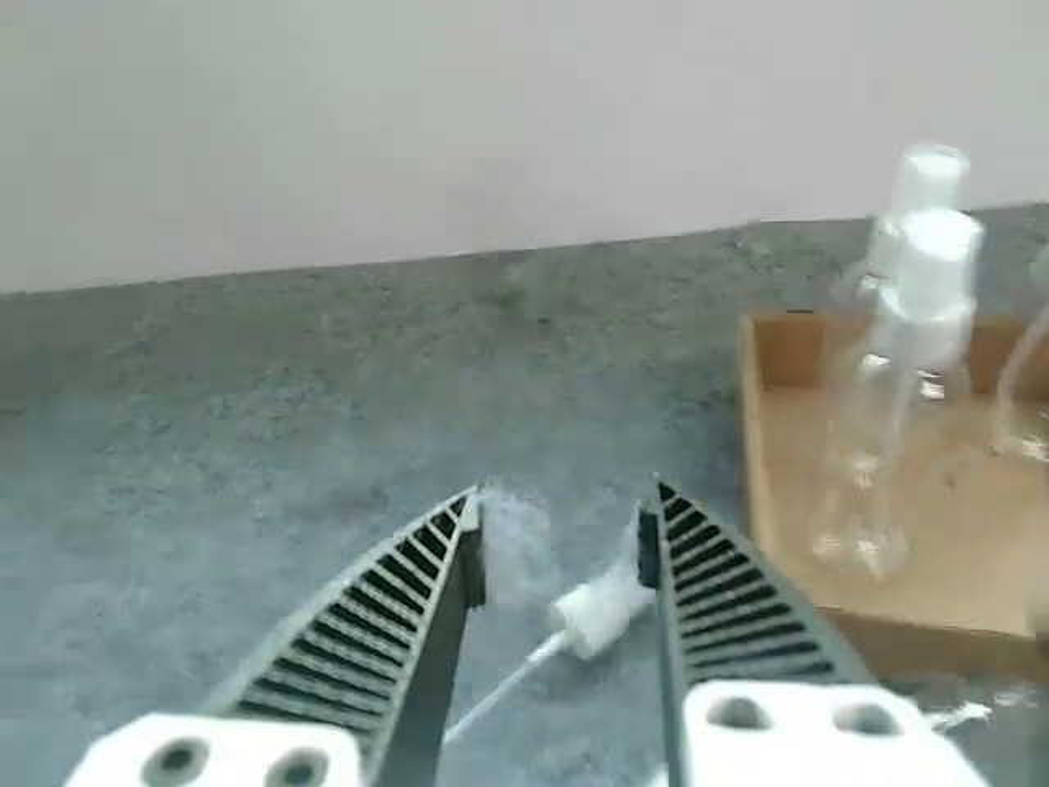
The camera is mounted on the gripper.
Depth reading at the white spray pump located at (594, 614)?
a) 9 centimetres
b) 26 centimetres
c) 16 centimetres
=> b
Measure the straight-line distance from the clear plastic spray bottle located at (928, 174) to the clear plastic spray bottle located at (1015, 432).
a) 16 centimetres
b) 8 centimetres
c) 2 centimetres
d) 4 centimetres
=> a
